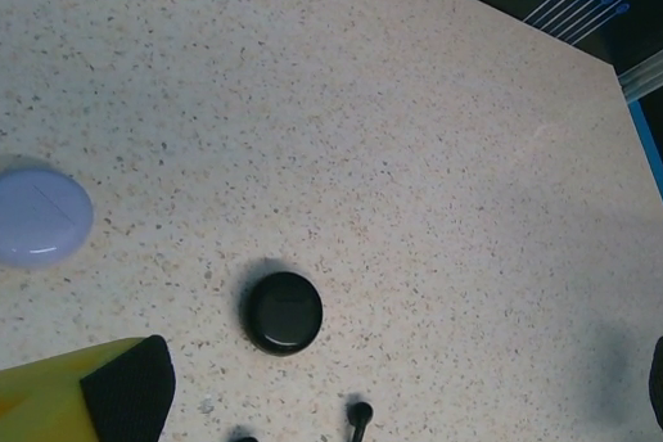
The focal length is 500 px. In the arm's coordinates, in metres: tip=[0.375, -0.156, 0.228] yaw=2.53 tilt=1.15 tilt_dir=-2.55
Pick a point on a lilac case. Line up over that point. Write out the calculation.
Lilac case: at (39, 216)
Spot straight below the gripper: (135, 435)
Error right in the picture ≈ -0.071 m
Error up in the picture ≈ 0.088 m
Picture right, in the arm's axes = (cos(yaw), sin(yaw)) = (cos(2.53), sin(2.53)) = (-0.819, 0.574)
Picture up, in the arm's axes = (-sin(yaw), cos(yaw)) = (-0.574, -0.819)
Move = error right · picture right + error up · picture up = -0.071 · (-0.819, 0.574) + 0.088 · (-0.574, -0.819) = (0.008, -0.113) m
Target = tip + move = (0.375, -0.156) + (0.008, -0.113) = (0.383, -0.269) m
Length of the move = √(0.008² + (-0.113)²) = 0.113 m
Already lined up (within 0.02 m)? 0.113 ≥ 0.02, so no
